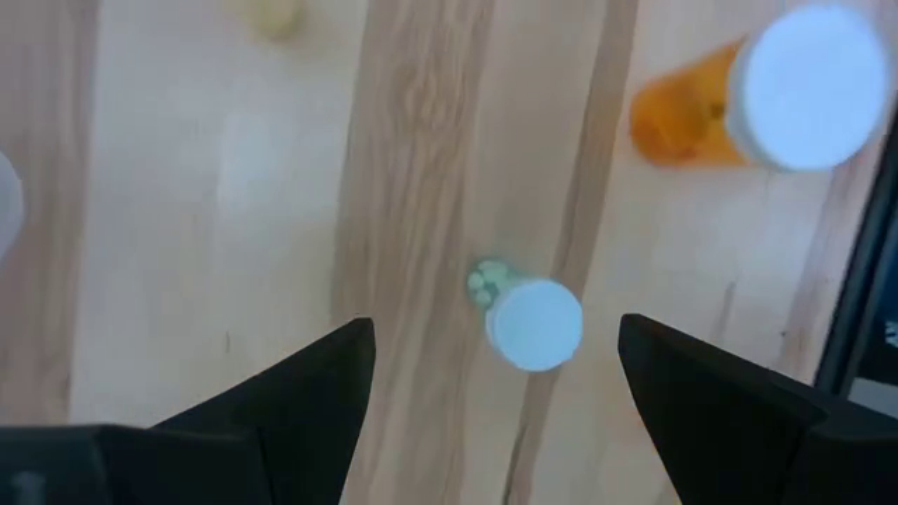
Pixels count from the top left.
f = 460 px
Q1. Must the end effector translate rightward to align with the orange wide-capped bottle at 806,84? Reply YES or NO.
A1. YES

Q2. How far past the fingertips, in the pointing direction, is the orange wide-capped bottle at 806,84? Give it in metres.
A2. Projected onto the approach axis, the distance from the fingertips to the orange wide-capped bottle at 806,84 comes to 0.029 metres.

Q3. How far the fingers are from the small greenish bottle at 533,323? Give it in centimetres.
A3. The Euclidean distance from the gripper fingertips to the small greenish bottle at 533,323 is 1.8 centimetres.

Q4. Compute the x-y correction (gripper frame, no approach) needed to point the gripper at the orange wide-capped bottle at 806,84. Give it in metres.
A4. The in-plane displacement from the gripper axis to the orange wide-capped bottle at 806,84 amounts to 0.081 metres to the right and 0.058 metres up.

